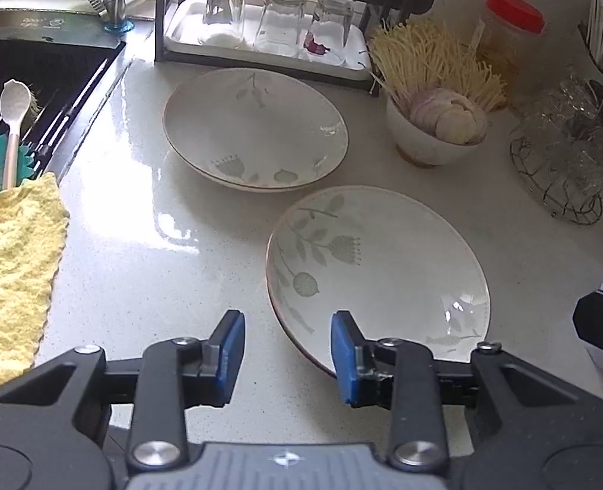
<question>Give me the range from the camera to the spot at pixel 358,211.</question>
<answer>394 mm</answer>
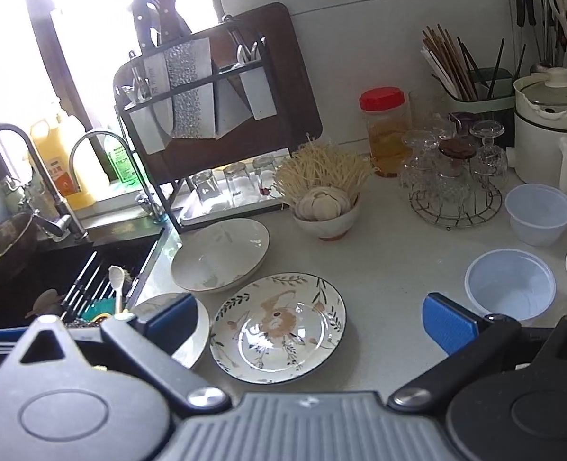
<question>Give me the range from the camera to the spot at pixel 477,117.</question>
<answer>521 mm</answer>
